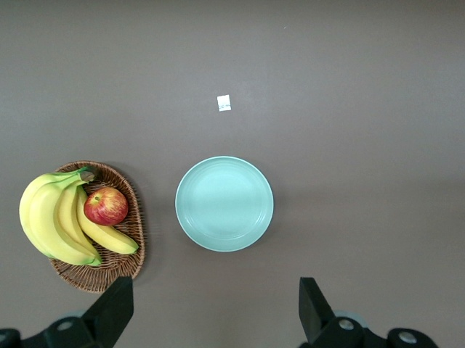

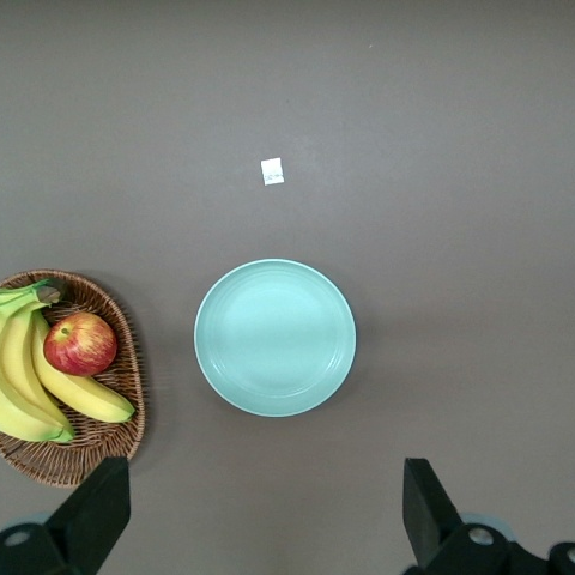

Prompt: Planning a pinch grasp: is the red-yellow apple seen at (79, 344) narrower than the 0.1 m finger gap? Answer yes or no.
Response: Yes.

